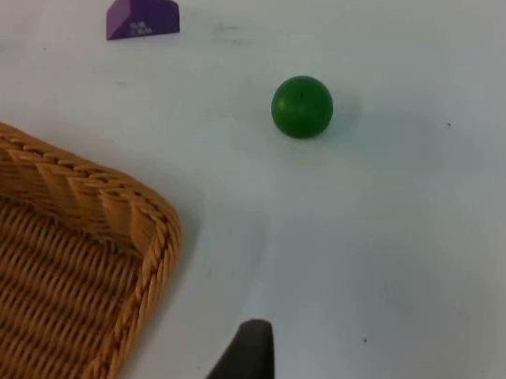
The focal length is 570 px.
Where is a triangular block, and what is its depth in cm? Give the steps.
Position in the image: (141, 11)
Endpoints: (107, 11), (179, 11)
Apparent span = 179 - 107 = 72 px
Real span ≈ 5.8 cm
Depth = focal length · real span / apparent span = 570 · 5.8 / 72 = 45.9 cm
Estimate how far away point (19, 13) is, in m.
0.478
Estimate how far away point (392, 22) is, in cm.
45.6
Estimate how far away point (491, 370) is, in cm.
35.8
